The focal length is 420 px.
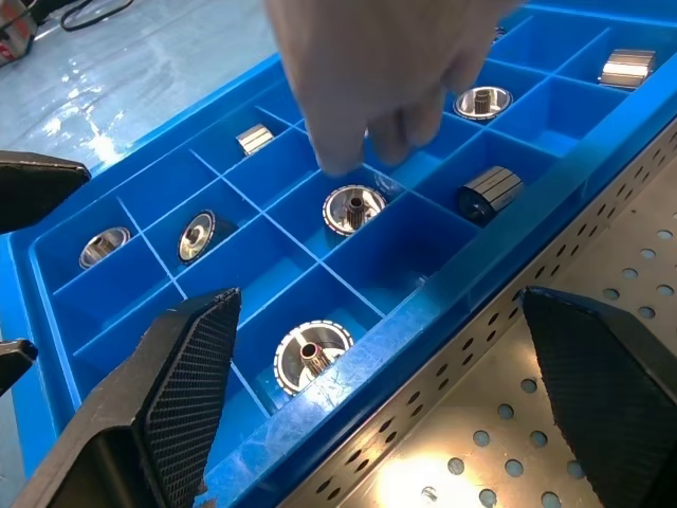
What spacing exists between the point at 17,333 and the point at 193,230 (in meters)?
0.10

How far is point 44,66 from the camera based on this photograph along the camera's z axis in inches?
25.00

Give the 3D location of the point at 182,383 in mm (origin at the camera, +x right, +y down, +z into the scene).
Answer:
(-24, 21, 68)

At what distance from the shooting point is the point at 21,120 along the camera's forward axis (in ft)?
1.72

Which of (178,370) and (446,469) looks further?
(446,469)

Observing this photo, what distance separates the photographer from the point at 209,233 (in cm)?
23.2

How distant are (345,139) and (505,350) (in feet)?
0.39

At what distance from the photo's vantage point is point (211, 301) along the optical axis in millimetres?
85

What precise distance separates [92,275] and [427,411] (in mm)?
188

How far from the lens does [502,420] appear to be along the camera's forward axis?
0.551 ft

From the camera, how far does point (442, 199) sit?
219 millimetres

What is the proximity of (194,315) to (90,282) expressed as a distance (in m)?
0.19

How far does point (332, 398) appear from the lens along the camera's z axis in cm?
13.1

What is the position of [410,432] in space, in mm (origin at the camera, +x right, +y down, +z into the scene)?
(32, 74, 175)

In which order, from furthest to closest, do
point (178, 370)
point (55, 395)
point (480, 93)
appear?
1. point (480, 93)
2. point (55, 395)
3. point (178, 370)

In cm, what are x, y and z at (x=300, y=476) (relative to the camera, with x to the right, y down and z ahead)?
(-1.1, 7.1, 13.3)

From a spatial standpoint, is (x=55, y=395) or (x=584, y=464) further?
(x=55, y=395)

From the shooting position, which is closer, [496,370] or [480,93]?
[496,370]

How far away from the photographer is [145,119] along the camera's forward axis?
1.436ft

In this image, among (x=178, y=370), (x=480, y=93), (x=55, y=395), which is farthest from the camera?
(x=480, y=93)

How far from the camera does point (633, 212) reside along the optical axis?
214 mm

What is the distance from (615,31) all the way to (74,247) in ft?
1.16

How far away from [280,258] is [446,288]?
0.12 meters
